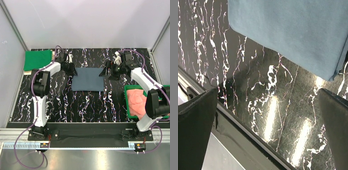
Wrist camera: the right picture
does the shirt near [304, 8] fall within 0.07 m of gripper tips no
